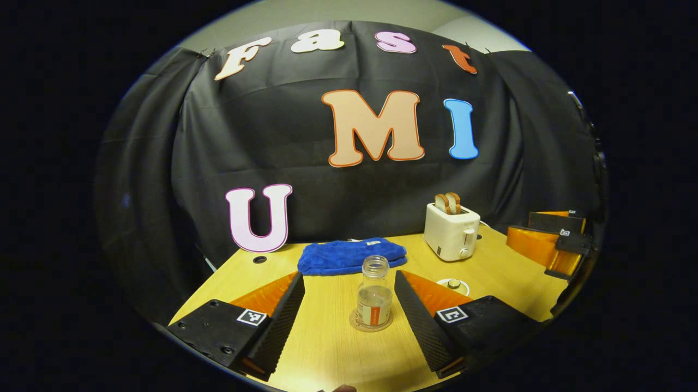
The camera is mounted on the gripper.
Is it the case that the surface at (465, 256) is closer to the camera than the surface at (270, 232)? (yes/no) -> yes
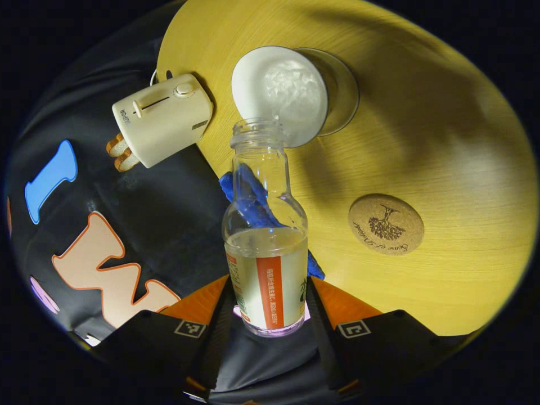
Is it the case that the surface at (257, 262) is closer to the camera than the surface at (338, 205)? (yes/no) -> yes
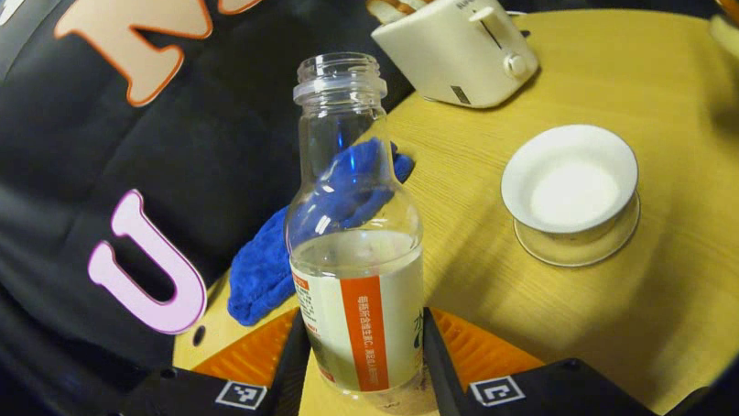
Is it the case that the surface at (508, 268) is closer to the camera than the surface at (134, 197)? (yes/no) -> yes
